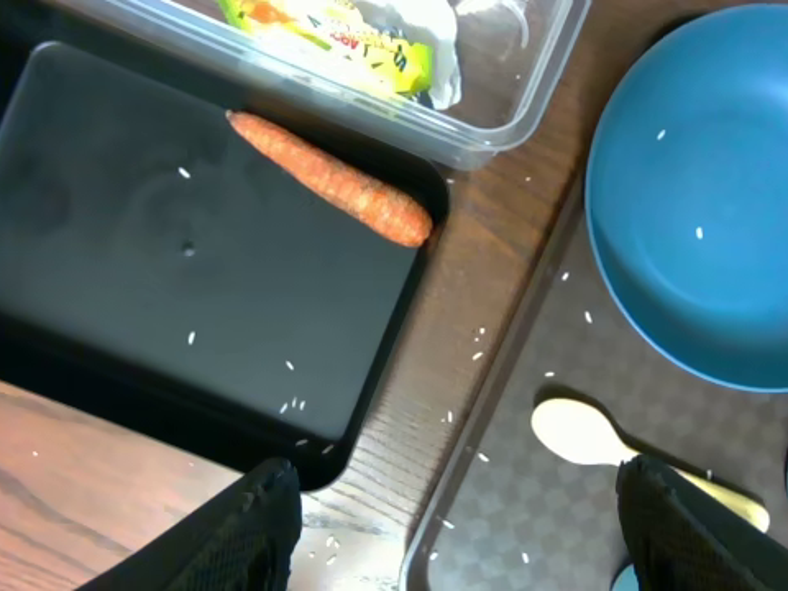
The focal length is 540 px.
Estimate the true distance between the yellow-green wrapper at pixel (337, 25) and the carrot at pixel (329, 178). 7.6 cm
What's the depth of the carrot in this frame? 29.2 cm
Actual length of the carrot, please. 13.4 cm
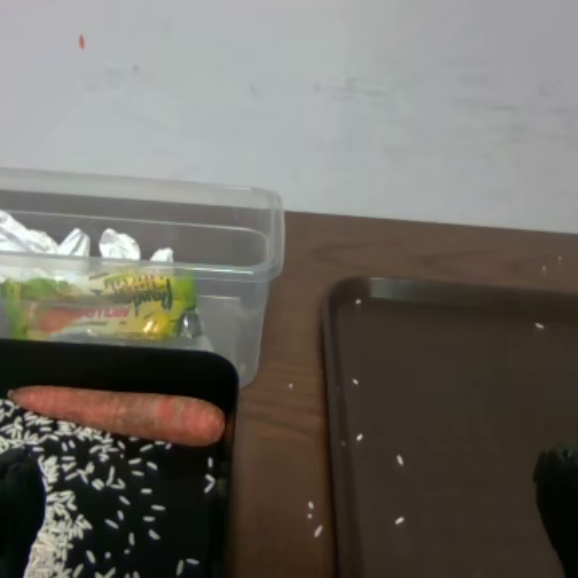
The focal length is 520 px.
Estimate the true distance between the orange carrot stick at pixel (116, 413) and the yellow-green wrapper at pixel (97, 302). 7.2 cm
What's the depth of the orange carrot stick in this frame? 29.6 cm
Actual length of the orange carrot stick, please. 13.4 cm
